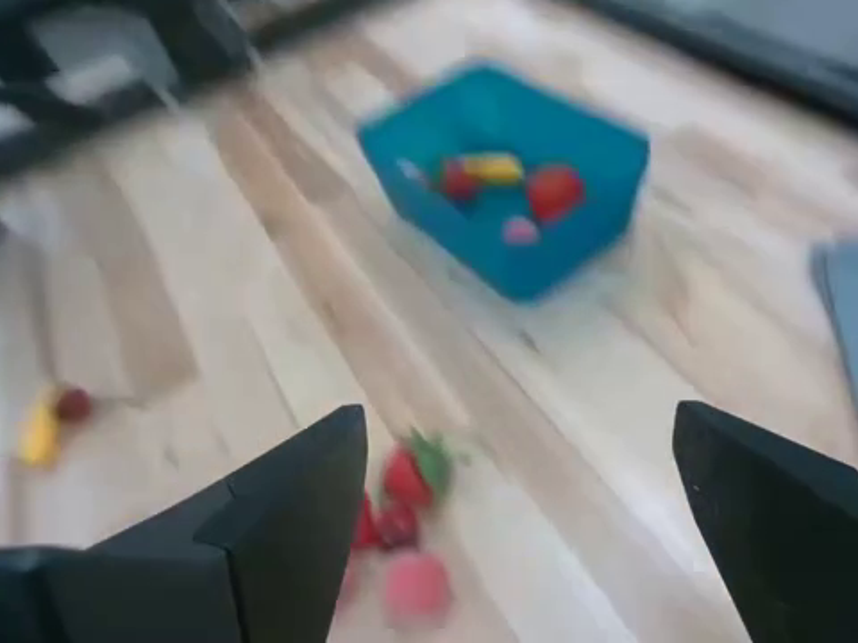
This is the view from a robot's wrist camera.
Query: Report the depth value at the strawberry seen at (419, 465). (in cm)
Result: Approx. 29.6 cm
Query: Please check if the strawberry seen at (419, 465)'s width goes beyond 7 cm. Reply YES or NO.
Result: NO
